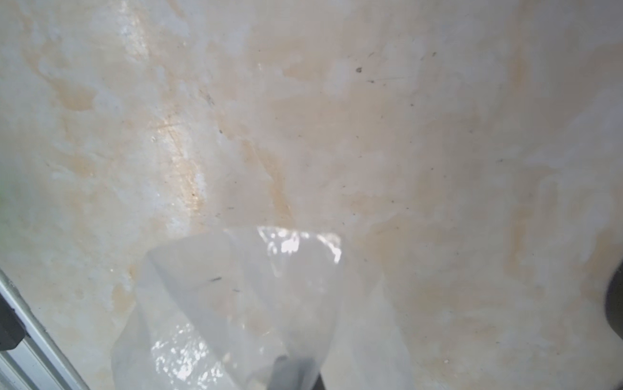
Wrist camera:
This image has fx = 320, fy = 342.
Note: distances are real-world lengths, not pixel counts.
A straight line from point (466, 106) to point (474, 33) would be 3.2 cm long.
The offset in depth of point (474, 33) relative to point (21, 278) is -5.8 cm.
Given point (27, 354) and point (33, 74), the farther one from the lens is point (27, 354).
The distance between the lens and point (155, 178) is 17.5 cm.
